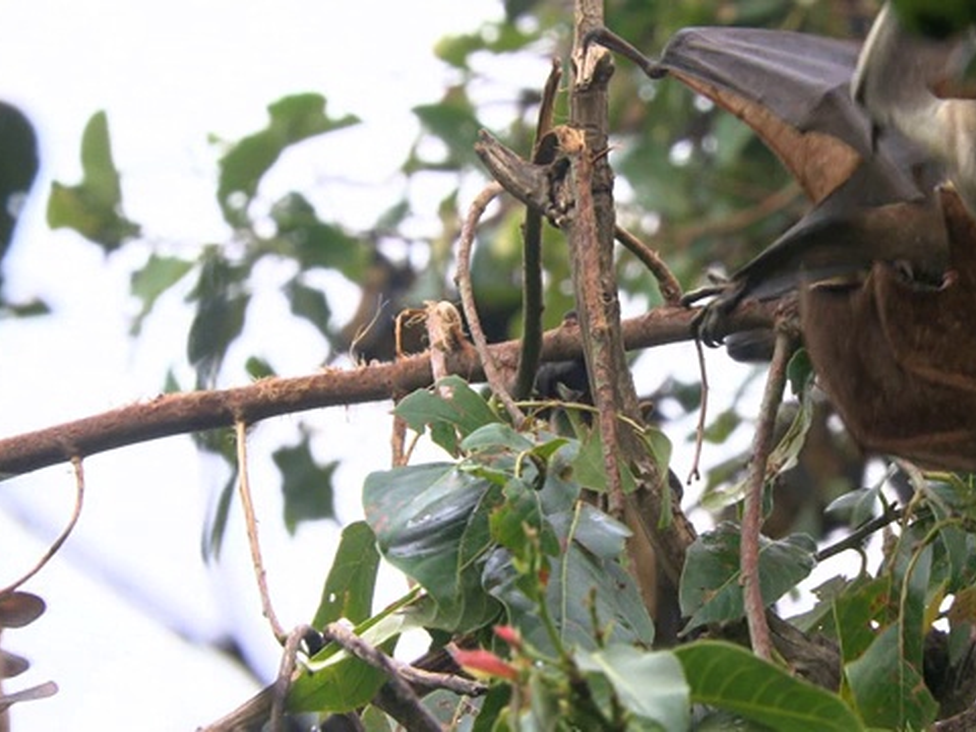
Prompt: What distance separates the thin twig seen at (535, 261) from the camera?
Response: 1060 mm

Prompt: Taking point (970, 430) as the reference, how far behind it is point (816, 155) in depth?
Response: 167 mm

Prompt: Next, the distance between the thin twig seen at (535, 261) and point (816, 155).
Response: 150 mm

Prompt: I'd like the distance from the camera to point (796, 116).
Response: 1116 mm

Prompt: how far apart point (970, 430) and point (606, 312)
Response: 152 mm

